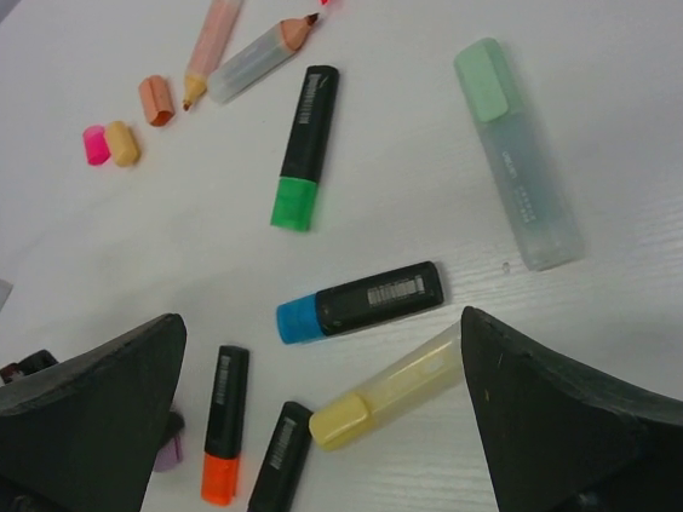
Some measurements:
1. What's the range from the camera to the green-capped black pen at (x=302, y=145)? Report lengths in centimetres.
29.7 centimetres.
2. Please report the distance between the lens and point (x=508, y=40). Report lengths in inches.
9.6 inches.
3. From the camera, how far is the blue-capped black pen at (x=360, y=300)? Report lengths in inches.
10.4 inches.
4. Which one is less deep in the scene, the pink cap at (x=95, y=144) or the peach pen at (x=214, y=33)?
The peach pen.
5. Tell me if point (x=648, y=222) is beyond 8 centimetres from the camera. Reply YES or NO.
YES.
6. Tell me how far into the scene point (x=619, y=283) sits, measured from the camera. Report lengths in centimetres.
20.8 centimetres.
